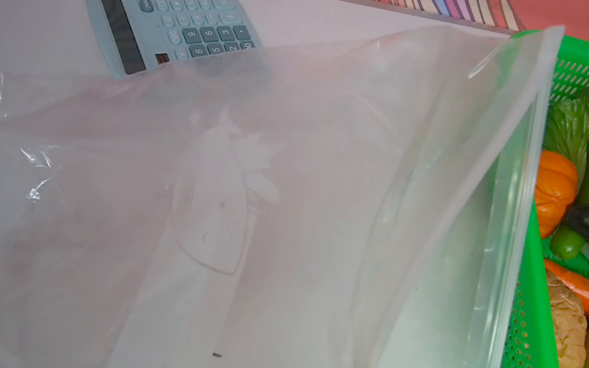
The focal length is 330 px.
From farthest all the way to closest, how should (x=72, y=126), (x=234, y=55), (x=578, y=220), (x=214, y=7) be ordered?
(x=214, y=7), (x=234, y=55), (x=72, y=126), (x=578, y=220)

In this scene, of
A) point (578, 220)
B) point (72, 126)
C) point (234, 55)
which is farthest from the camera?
point (234, 55)

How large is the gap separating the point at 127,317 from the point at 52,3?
32.0cm

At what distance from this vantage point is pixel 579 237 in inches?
9.58

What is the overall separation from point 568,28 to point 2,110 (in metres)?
0.715

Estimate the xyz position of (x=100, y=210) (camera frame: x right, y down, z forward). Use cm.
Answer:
(-15.7, 2.3, 30.6)

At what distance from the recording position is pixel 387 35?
0.430m

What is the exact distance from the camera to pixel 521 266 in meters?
0.212

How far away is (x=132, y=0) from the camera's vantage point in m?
0.374

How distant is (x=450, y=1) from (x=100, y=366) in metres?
0.564

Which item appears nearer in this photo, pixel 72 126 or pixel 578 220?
pixel 578 220

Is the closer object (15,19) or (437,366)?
(437,366)

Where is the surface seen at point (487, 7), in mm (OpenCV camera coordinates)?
(287, -246, 471)

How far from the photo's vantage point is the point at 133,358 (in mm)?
257

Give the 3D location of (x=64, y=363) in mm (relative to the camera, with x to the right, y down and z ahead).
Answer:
(-158, 119, 255)

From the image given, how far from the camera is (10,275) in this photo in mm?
281

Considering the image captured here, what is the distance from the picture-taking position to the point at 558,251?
0.254 m

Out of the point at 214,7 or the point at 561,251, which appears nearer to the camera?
the point at 561,251

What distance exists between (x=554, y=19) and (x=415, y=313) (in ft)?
1.615

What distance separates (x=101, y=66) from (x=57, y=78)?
3.8 cm

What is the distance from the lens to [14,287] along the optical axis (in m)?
0.277

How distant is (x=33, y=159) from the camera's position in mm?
324

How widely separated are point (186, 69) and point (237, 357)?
0.250m
